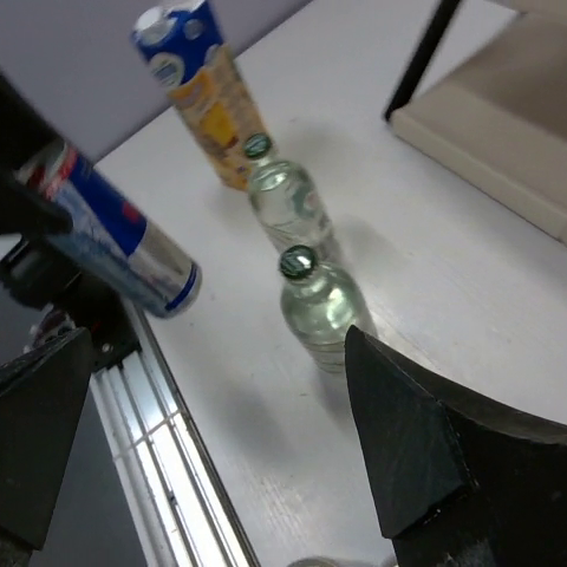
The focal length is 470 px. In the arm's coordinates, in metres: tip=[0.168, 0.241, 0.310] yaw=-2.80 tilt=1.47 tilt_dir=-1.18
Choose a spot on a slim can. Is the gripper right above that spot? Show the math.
Slim can: pixel (113, 242)
Spot straight below the gripper: (380, 488)
Offset right in the picture ≈ -0.099 m
Offset up in the picture ≈ 0.109 m
Picture right, in the arm's axes = (cos(yaw), sin(yaw)) = (cos(-2.80), sin(-2.80)) = (-0.942, -0.335)
Picture up, in the arm's axes = (-sin(yaw), cos(yaw)) = (0.335, -0.942)
Move = offset right · picture right + offset up · picture up = -0.099 · (-0.942, -0.335) + 0.109 · (0.335, -0.942) = (0.130, -0.070) m
Target = tip + move = (0.168, 0.241) + (0.130, -0.070) = (0.298, 0.171) m
Length of the move = √(0.130² + (-0.070)²) = 0.148 m
Lined up (within 0.02 m)? 0.148 ≥ 0.02, so no
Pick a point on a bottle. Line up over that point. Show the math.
Bottle: pixel (321, 298)
Spot straight below the gripper: (380, 488)
Offset right in the picture ≈ -0.001 m
Offset up in the picture ≈ 0.105 m
Picture right, in the arm's axes = (cos(yaw), sin(yaw)) = (cos(-2.80), sin(-2.80)) = (-0.942, -0.335)
Picture up, in the arm's axes = (-sin(yaw), cos(yaw)) = (0.335, -0.942)
Move = offset right · picture right + offset up · picture up = -0.001 · (-0.942, -0.335) + 0.105 · (0.335, -0.942) = (0.036, -0.099) m
Target = tip + move = (0.168, 0.241) + (0.036, -0.099) = (0.204, 0.142) m
Length of the move = √(0.036² + (-0.099)²) = 0.105 m
Already lined up (within 0.02 m)? 0.105 ≥ 0.02, so no
